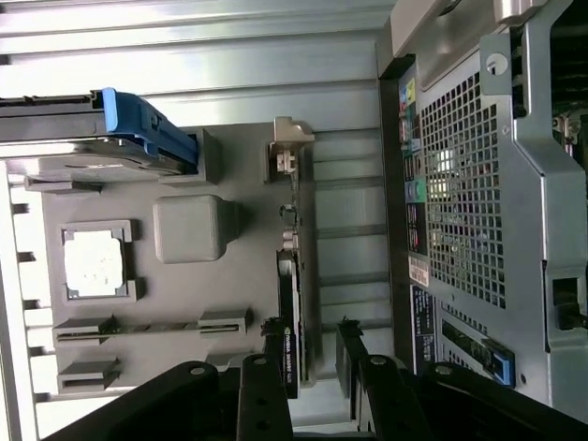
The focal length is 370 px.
Operator: If I'm looking through this camera, how far away is point [449, 378]?
[A] 42.8cm
[B] 20.3cm
[C] 90.2cm
[D] 9.6cm
Robot: [D] 9.6cm
Operator: How far is point [304, 166] from me, looking through this camera?
[A] 29.9cm
[B] 60.7cm
[C] 249.9cm
[D] 123.2cm
Robot: [A] 29.9cm
Operator: Find the distance between point [157, 44] and the camera.
[A] 9.3cm
[B] 16.5cm
[C] 29.4cm
Robot: [C] 29.4cm
Operator: Estimate the camera's range to point [127, 310].
[A] 29.4cm
[B] 56.0cm
Robot: [A] 29.4cm
